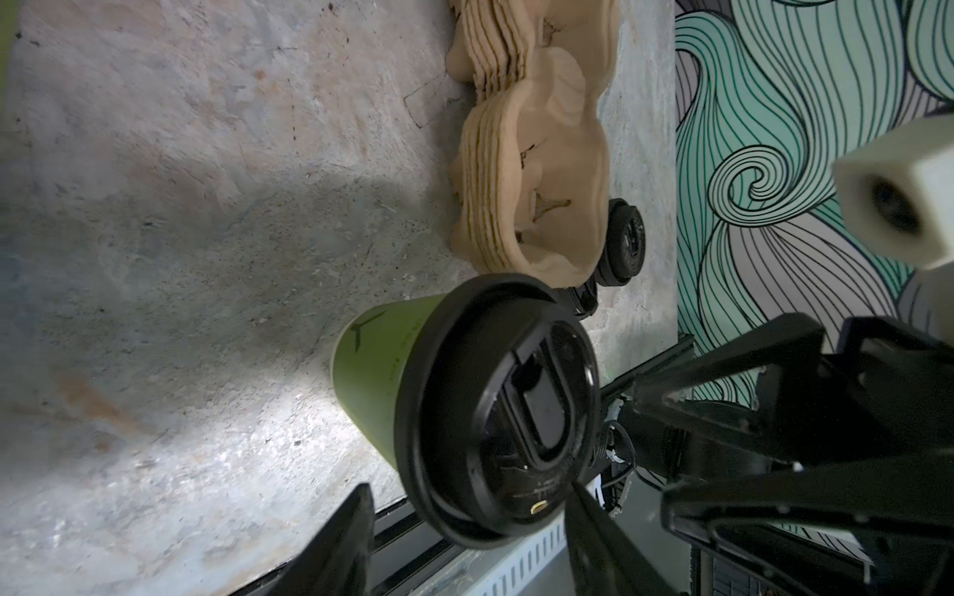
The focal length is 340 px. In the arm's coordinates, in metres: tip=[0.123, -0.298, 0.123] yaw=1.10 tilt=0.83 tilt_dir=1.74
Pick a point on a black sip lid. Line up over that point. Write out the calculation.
Black sip lid: at (498, 398)
Spot straight below the gripper: (467, 500)
Gap right in the image: about 0.005 m
Gap up in the image: about 0.027 m
Image right, in the arm's axes = (cos(yaw), sin(yaw)) = (cos(1.10), sin(1.10)) = (0.454, 0.891)
Image up, in the arm's axes = (-sin(yaw), cos(yaw)) = (-0.891, 0.454)
Move = gap right * image right + gap up * image up = 0.005 * (0.454, 0.891) + 0.027 * (-0.891, 0.454) = (-0.022, 0.017) m
Goal = tip + move = (0.123, -0.298) + (-0.022, 0.017) = (0.101, -0.281) m
Length of the move = sqrt((-0.022)^2 + 0.017^2) = 0.028 m
Lined up before moving (within 0.02 m)? 0.028 >= 0.02, so no
